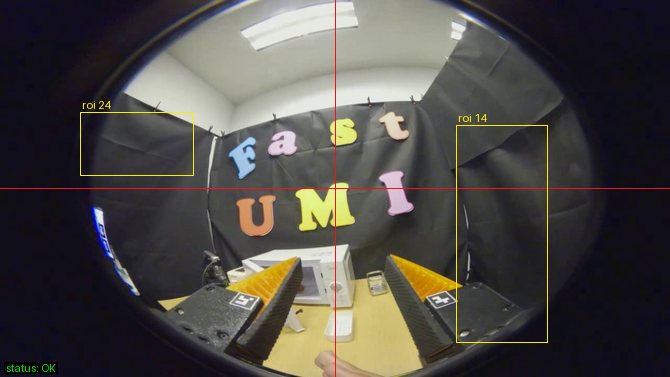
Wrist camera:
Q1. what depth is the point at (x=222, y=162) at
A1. 109.0 cm.

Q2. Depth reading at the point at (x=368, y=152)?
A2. 106.1 cm.

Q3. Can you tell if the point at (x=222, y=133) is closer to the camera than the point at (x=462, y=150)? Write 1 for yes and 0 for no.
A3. 0

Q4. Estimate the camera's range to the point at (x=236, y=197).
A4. 104.9 cm.

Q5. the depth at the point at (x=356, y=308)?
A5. 50.0 cm.

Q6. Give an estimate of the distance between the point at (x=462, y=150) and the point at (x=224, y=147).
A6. 173.0 cm.

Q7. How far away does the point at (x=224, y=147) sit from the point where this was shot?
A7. 112.5 cm.

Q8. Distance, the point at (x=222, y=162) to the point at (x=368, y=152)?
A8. 111.9 cm.

